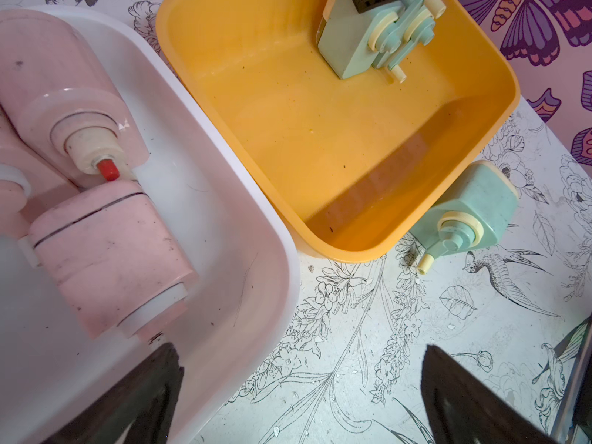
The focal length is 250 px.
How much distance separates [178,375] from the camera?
9.9 centimetres

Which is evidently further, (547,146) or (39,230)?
(547,146)

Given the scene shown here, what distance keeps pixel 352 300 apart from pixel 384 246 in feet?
0.273

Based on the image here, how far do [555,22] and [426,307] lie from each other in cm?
46.9

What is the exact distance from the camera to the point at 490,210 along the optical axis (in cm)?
20.8

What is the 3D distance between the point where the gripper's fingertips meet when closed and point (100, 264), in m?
0.105

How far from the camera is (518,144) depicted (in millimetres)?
378

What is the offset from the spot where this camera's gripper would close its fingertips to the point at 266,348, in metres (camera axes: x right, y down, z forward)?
(-0.018, 0.018, 0.046)

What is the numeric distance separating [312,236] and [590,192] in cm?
52.5

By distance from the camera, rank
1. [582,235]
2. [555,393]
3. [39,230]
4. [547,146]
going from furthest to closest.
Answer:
[547,146]
[582,235]
[555,393]
[39,230]

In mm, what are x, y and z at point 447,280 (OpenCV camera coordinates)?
(168, 61, 274)

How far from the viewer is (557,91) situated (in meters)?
0.409

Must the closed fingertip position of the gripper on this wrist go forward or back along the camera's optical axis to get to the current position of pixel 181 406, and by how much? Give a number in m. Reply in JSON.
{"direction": "forward", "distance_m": 0.052}

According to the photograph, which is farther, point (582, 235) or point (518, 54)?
point (518, 54)

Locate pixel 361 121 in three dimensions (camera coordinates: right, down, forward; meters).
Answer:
(0.078, -0.113, 0.294)

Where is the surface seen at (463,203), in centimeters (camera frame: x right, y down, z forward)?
(14.1, -1.5, 20.6)

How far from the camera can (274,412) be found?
0.196m

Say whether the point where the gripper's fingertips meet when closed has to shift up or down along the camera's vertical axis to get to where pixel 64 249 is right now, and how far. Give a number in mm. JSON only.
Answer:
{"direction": "up", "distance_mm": 36}

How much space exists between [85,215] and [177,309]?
6.4 cm

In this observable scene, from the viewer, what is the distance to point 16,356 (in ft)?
0.537

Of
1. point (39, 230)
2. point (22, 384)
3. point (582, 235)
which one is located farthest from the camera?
point (582, 235)

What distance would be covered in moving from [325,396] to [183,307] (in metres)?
0.142

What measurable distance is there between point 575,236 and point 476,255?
0.202 meters

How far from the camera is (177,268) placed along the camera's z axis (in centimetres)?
13.5

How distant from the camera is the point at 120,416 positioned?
0.225 ft

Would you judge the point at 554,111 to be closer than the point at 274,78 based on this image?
No

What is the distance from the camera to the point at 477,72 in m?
0.307
